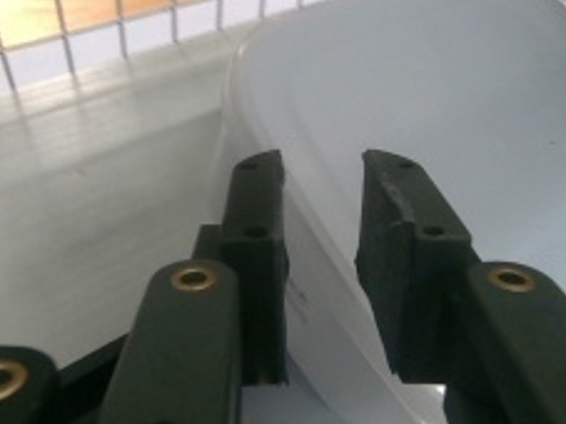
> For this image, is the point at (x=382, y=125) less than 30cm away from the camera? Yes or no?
yes
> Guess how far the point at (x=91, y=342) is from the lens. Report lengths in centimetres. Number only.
16.1
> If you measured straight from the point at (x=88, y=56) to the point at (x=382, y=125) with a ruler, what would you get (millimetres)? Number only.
176
